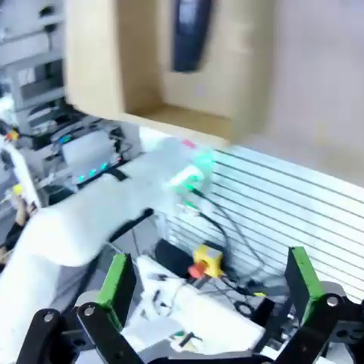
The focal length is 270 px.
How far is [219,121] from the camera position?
1.158 feet

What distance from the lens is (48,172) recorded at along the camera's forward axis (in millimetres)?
2012

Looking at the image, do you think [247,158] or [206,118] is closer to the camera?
[206,118]

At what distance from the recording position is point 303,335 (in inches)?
2.90

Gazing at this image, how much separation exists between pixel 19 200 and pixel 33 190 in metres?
0.437

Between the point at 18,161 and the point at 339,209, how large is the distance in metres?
2.137

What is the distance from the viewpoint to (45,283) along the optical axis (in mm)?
432

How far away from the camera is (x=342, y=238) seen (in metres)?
0.471

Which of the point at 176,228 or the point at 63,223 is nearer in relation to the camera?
the point at 63,223

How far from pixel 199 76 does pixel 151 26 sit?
0.104 m

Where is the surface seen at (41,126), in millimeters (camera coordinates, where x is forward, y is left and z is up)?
(2238, 1257, 496)

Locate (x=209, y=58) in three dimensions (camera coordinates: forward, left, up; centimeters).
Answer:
(34.5, -3.5, 16.5)

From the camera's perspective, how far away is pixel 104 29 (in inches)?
13.00

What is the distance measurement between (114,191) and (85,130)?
1.740 metres

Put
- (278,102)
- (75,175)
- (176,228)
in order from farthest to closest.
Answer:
(75,175) > (176,228) > (278,102)

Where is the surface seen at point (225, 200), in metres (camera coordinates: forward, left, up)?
(0.652, -0.103, -0.044)

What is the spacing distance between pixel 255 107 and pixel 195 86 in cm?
11.9

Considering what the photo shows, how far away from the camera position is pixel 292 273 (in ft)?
0.385

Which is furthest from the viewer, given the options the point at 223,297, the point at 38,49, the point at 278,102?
the point at 38,49

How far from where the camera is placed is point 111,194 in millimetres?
524

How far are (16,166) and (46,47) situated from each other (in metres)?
1.407

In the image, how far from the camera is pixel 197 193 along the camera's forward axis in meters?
0.650

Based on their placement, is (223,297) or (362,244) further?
(223,297)
